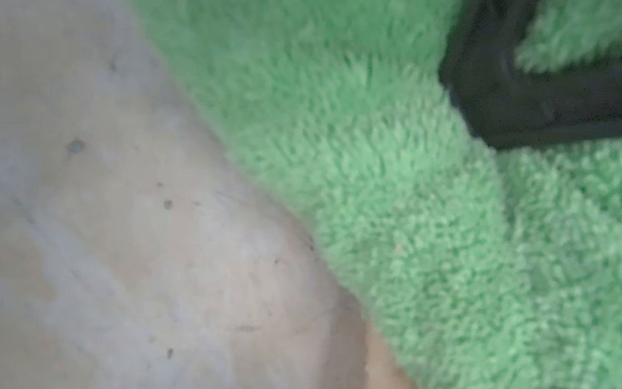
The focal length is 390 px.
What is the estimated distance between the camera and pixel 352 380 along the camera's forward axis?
0.294 feet

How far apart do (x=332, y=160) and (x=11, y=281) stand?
0.069m

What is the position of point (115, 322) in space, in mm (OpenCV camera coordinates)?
(-40, 26, 91)

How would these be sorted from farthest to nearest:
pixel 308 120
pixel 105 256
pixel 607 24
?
pixel 105 256, pixel 308 120, pixel 607 24

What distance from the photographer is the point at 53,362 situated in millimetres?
89

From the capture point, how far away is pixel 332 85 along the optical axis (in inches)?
2.80

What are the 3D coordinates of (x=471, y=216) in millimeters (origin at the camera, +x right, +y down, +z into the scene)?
(29, 4, 64)

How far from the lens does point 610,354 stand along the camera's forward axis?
50 millimetres

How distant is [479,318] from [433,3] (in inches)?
1.94

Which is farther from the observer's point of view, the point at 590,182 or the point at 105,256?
the point at 105,256

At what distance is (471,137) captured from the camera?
0.068 metres

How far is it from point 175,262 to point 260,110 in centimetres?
3.9

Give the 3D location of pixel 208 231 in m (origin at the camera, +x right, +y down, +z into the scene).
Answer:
(-0.022, 0.009, 0.094)

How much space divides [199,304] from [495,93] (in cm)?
7.4

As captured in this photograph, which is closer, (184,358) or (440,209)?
(440,209)

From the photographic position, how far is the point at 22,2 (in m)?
0.100

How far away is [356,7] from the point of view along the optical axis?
0.225ft

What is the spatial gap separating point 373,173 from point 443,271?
2.1 cm

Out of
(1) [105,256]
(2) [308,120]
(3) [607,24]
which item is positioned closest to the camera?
(3) [607,24]

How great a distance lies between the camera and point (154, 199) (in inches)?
3.75

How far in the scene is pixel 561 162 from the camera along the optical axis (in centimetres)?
5.9
